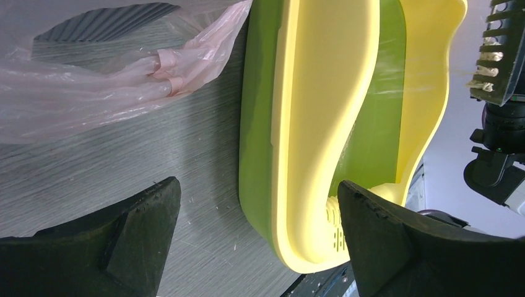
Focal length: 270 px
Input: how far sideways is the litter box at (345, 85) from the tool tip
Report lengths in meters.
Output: 0.066 meters right
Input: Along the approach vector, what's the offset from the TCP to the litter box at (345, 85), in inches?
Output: Approx. 3.5 inches
